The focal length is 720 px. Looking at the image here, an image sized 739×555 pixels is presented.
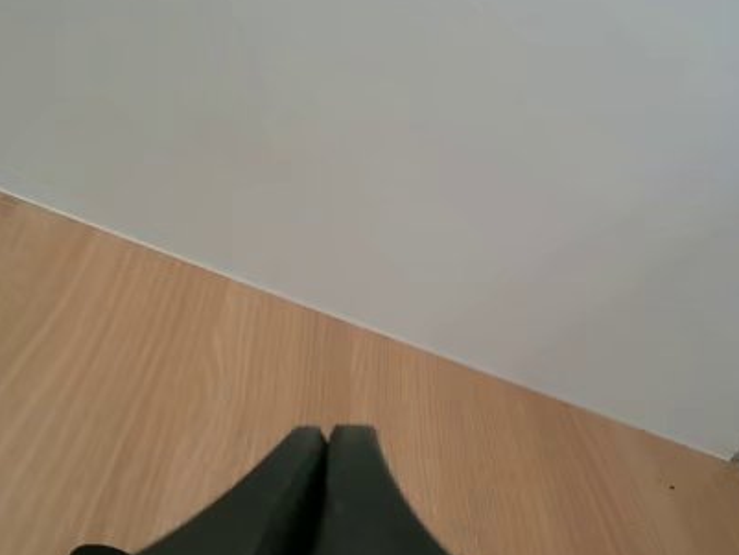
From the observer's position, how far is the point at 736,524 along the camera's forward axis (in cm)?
47.5

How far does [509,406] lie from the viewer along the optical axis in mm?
473

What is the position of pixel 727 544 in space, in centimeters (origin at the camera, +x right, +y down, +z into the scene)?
(23.2, 17.4, 45.2)

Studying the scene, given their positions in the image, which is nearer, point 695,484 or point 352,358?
point 352,358

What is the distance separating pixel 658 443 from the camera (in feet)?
1.698

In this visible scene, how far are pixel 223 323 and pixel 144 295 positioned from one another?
4.6cm

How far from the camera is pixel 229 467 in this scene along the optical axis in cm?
33.1

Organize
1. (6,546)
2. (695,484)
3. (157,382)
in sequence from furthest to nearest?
(695,484), (157,382), (6,546)

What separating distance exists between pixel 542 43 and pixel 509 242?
4.81 inches

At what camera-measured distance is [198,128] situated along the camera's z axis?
0.397 m

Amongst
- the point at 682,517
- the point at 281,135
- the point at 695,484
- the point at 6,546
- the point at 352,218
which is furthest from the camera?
the point at 695,484

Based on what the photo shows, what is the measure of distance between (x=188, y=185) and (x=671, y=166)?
0.280 m

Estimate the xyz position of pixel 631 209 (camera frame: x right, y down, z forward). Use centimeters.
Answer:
(15.8, -4.1, 42.0)

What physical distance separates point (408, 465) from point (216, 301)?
0.147 m

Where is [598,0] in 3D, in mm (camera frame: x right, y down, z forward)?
(117, -141, 354)

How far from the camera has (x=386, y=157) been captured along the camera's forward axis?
1.328 ft

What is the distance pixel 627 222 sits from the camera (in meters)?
0.425

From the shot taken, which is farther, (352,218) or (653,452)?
(653,452)

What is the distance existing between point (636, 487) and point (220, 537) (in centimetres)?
44.5

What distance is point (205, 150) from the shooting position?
0.404 m

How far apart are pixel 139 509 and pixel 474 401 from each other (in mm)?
232

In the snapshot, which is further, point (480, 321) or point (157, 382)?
point (480, 321)

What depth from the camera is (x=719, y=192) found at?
413 millimetres
